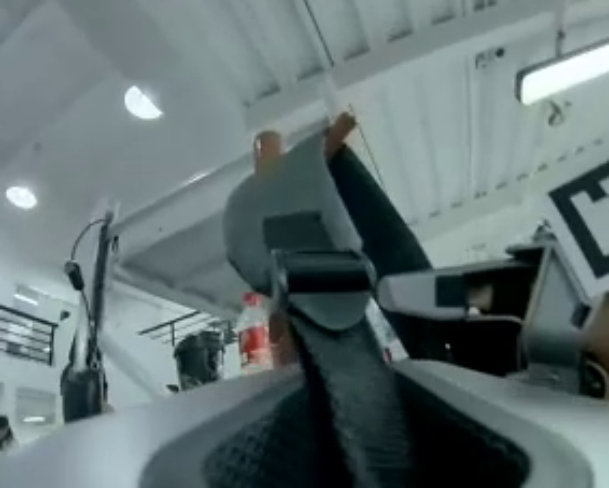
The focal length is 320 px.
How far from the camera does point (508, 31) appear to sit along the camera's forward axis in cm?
117.4

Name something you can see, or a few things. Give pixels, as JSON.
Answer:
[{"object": "buckle", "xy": [317, 276]}]

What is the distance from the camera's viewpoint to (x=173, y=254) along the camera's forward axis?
0.731 m

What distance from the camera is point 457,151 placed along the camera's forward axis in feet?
7.356

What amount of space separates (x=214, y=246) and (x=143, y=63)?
2.675 feet

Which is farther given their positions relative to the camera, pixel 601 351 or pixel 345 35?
pixel 345 35

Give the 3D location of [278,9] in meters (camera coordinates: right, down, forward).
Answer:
(-0.144, -0.985, 1.188)

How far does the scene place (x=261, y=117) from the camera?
1515 mm

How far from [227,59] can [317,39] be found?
425mm

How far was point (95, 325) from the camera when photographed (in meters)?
0.563

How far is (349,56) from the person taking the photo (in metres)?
1.439

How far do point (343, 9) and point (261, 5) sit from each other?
36.2 cm

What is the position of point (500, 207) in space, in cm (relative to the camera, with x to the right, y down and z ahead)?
(192.6, -34.2, 282.2)

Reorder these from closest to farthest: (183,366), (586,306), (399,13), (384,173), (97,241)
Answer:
(586,306)
(183,366)
(97,241)
(399,13)
(384,173)

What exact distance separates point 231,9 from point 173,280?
1.094 m

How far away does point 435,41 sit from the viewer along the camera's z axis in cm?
126.8

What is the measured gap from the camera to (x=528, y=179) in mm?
2753

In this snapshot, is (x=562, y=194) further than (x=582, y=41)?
No
